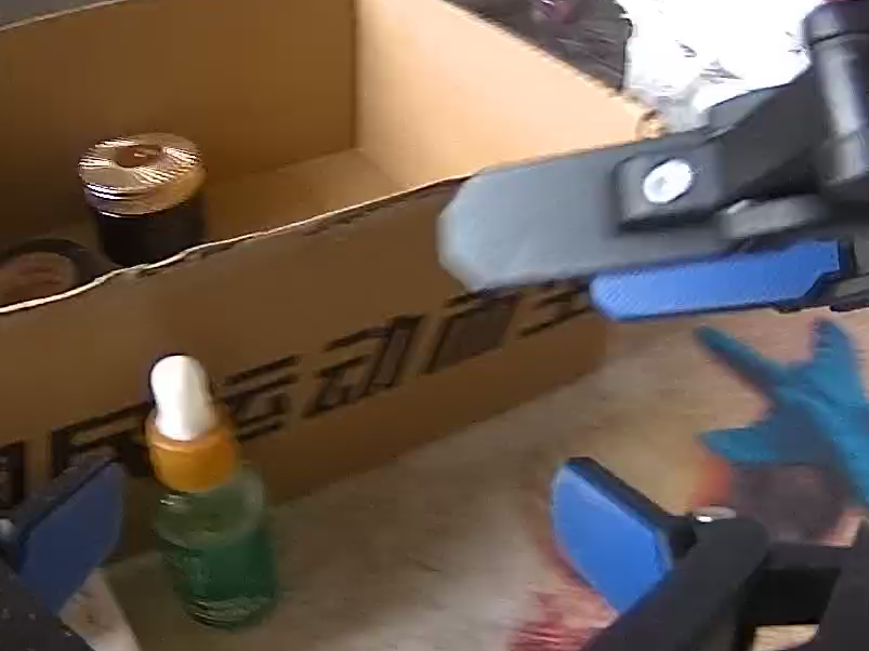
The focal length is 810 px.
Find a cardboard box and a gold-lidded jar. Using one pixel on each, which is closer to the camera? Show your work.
Cardboard box: pixel (338, 96), depth ≈ 44.6 cm
Gold-lidded jar: pixel (145, 180), depth ≈ 36.5 cm
Depths: 36.5 < 44.6
Closer to the camera: gold-lidded jar
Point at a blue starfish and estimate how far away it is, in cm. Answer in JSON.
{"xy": [825, 423], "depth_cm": 29.1}
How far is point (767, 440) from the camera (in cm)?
28.6
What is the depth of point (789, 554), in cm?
8.5
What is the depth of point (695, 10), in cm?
59.3
